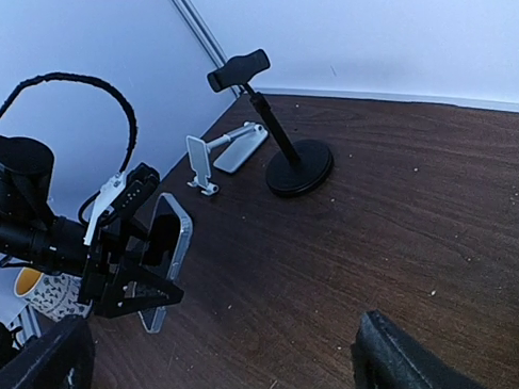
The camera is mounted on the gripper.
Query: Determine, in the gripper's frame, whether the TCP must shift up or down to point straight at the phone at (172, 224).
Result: down
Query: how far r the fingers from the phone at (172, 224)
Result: around 259 mm
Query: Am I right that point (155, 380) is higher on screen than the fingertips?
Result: no
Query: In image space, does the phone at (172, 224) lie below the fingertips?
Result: no
